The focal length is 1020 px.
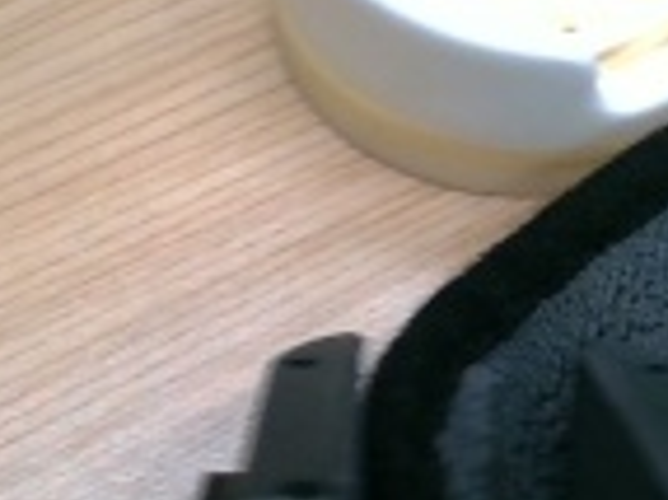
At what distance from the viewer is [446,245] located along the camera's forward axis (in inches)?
5.16

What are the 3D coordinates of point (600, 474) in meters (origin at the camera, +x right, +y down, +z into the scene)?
(0.023, 0.019, 0.086)

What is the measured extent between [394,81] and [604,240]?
3.3cm

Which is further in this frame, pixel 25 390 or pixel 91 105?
pixel 91 105

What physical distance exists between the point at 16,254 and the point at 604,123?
74 mm

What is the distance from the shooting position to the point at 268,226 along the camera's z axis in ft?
0.433

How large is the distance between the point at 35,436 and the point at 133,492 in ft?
0.044

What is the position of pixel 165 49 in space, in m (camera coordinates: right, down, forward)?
(-0.024, -0.028, 0.150)

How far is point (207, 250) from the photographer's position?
12.9 cm

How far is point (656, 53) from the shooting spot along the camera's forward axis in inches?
5.19

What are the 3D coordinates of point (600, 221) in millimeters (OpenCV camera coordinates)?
(30, -3, 114)

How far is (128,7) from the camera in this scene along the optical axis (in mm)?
154

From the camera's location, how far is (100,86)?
145 mm

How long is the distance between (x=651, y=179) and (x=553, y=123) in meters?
0.014

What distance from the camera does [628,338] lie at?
10.3cm

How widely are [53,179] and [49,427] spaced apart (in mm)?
36

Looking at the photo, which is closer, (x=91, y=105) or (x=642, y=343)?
(x=642, y=343)

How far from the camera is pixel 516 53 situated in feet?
0.382

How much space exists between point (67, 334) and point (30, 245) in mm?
14

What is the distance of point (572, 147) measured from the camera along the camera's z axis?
0.122 meters
